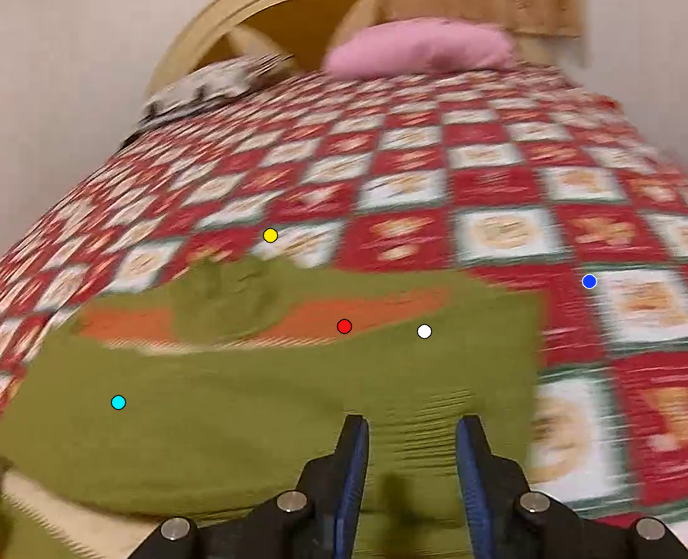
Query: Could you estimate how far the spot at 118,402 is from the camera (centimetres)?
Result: About 21.8 cm.
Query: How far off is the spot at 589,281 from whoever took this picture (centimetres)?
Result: Its depth is about 23.8 cm.
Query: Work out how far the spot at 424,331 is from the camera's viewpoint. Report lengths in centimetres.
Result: Around 21.7 cm.
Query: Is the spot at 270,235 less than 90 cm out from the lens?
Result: Yep
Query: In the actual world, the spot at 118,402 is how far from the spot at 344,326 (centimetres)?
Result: Roughly 16.2 cm in a straight line.
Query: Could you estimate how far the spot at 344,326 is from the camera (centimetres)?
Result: 25.3 cm, roughly.
